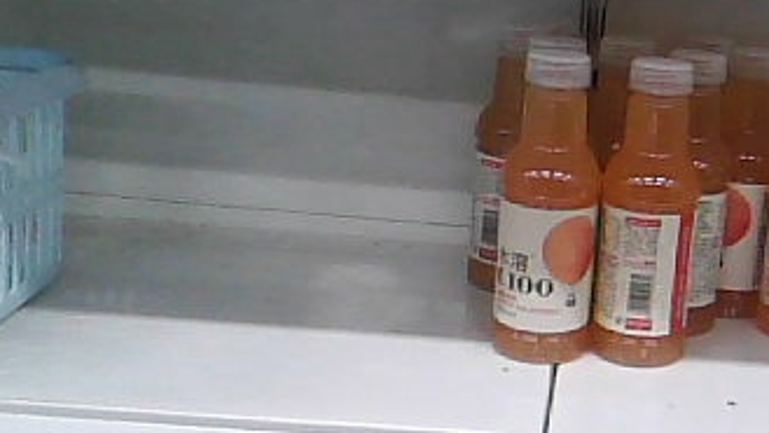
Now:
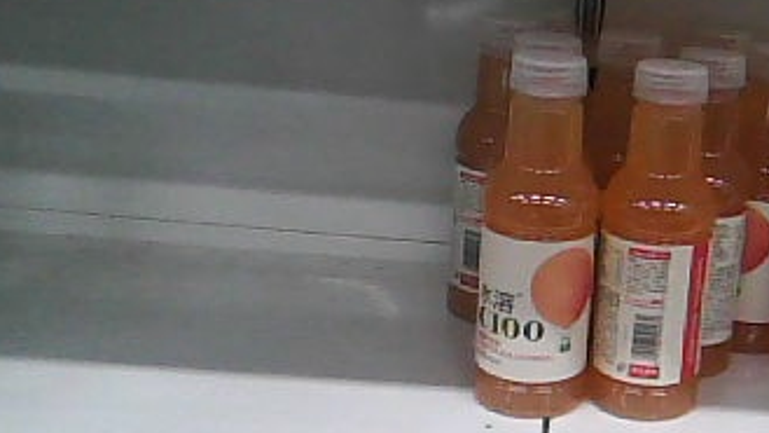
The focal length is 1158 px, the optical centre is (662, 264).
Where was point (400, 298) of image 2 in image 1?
[426, 271]
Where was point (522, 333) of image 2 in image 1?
[534, 289]
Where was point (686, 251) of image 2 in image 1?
[674, 219]
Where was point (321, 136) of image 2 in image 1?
[356, 132]
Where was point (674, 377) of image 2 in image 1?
[664, 330]
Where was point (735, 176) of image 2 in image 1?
[717, 160]
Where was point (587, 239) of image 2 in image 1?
[590, 210]
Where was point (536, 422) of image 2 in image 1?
[546, 367]
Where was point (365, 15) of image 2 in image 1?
[396, 24]
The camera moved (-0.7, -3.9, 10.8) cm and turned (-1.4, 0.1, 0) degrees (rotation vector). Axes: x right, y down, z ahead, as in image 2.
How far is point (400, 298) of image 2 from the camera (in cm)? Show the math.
Same point in image 1: (426, 271)
Lens distortion: small
Corrected for the turn = (426, 271) rotated by (1.4, -0.1, 0) degrees = (424, 243)
Parallax in y = 243 - 298 = -55 px
Pixels from centre = 243 - 264 = -21 px
Depth = (focal length · move down - pixels from centre · move ahead) / parallax = (1158 · (-3.9) - (-21) · 10.8) / (-55) = (-4516.2 - (-226.8)) / (-55) = -4289.4 / (-55) = 78.0 cm
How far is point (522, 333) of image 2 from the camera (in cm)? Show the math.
Same point in image 1: (534, 289)
Lens distortion: small
Corrected for the turn = (534, 289) rotated by (1.4, -0.1, 0) degrees = (532, 261)
Parallax in y = 261 - 333 = -72 px
Pixels from centre = 261 - 264 = -3 px
Depth = (focal length · move down - pixels from centre · move ahead) / parallax = (1158 · (-3.9) - (-3) · 10.8) / (-72) = (-4516.2 - (-32.4)) / (-72) = -4483.8 / (-72) = 62.3 cm
